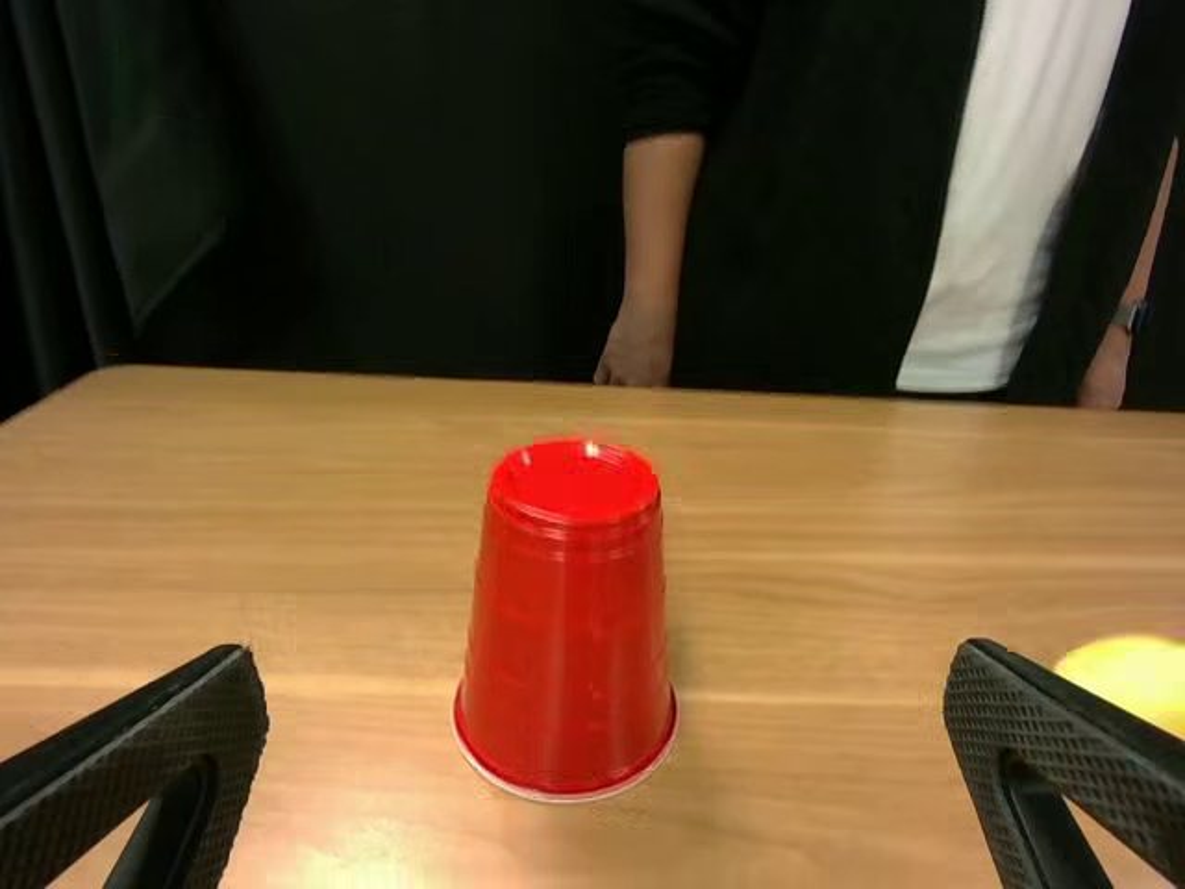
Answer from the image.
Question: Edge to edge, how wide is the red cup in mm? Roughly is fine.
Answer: 71 millimetres.

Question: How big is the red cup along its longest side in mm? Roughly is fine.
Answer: 134 millimetres.

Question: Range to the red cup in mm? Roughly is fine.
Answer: 258 millimetres.

